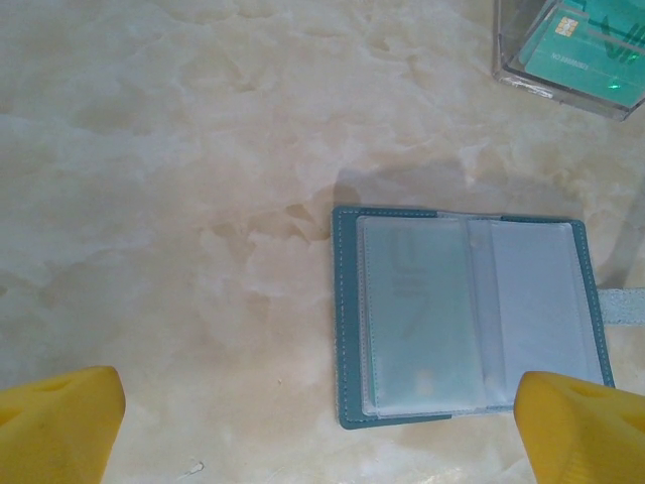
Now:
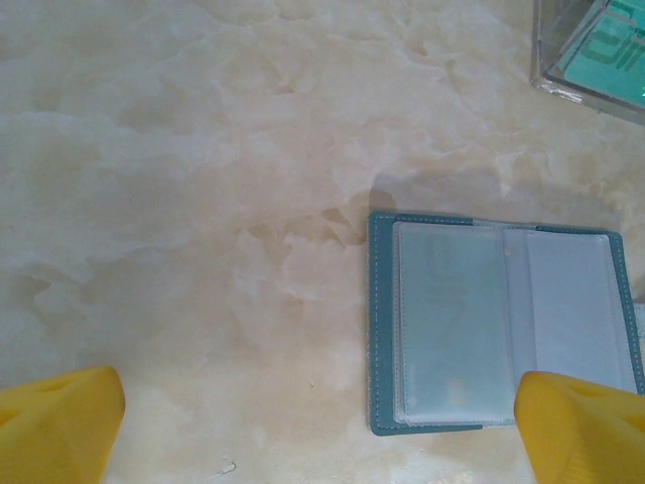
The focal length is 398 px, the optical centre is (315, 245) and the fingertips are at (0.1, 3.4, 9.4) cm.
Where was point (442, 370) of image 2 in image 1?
[410, 362]
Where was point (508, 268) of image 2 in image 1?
[473, 259]
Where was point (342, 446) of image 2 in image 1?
[311, 441]
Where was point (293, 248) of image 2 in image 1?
[257, 245]
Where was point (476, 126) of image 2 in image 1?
[439, 119]
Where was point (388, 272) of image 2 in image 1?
[353, 266]
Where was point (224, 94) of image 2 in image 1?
[183, 93]
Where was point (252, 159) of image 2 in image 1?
[213, 158]
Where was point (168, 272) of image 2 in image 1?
[130, 274]
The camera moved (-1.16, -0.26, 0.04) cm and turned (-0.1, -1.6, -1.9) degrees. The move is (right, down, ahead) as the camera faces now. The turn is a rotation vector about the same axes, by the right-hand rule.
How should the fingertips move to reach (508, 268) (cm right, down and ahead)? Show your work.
In image 1: (473, 259)
Lens distortion: small
Without the rotation = (473, 259) rotated by (0.1, 1.6, 1.9) degrees = (485, 264)
Disparity in x = 485 - 508 = -23 px
Pixels from centre = 485 - 315 = 170 px
Depth = (focal length * move right - pixels from centre * move ahead) / disparity = (398 * (-1.16) - 170 * 0.04) / (-23) = (-461.68 - 6.8) / (-23) = -468.48 / (-23) = 20.4 cm
Right of the camera = (x - centre x) * depth / focal length = (508 - 315) * 20.4 / 398 = 9.9 cm
Down from the camera = (y - centre y) * depth / focal length = (268 - 245) * 20.4 / 398 = 1.2 cm
From the fingertips = (right, down, depth) - fingertips = (9.9, 1.2, 20.4) - (0.1, 3.4, 9.4) = (9.8, -2.2, 11.0) cm
Would the fingertips close on that exact spot? no
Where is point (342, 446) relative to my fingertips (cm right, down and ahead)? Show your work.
In image 1: (311, 441)
Lens distortion: small
Without the rotation = (311, 441) rotated by (0.1, 1.6, 1.9) degrees = (316, 440)
Disparity in x = 316 - 342 = -26 px
Pixels from centre = 316 - 315 = 1 px
Depth = (focal length * move right - pixels from centre * move ahead) / disparity = (398 * (-1.16) - 1 * 0.04) / (-26) = (-461.68 - 0.04) / (-26) = -461.72 / (-26) = 17.8 cm
Right of the camera = (x - centre x) * depth / focal length = (342 - 315) * 17.8 / 398 = 1.2 cm
Down from the camera = (y - centre y) * depth / focal length = (446 - 245) * 17.8 / 398 = 9.0 cm
From the fingertips = (right, down, depth) - fingertips = (1.2, 9.0, 17.8) - (0.1, 3.4, 9.4) = (1.1, 5.6, 8.4) cm
Would the fingertips close on that exact spot? no
